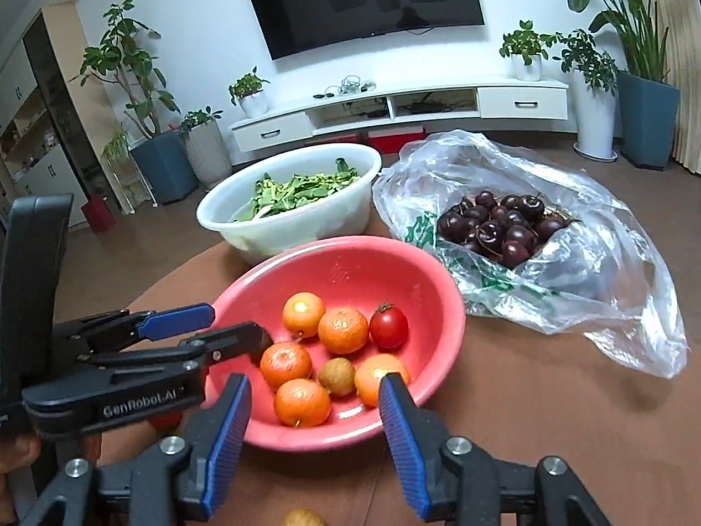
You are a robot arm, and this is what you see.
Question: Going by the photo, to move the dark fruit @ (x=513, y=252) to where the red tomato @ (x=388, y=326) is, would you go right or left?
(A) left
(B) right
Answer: (A)

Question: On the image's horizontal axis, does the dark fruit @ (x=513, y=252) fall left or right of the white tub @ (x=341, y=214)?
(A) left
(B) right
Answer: (B)

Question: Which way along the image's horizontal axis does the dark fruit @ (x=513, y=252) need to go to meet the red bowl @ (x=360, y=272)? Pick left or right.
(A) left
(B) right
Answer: (A)

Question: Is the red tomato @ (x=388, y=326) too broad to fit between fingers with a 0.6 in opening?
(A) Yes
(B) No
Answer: (A)

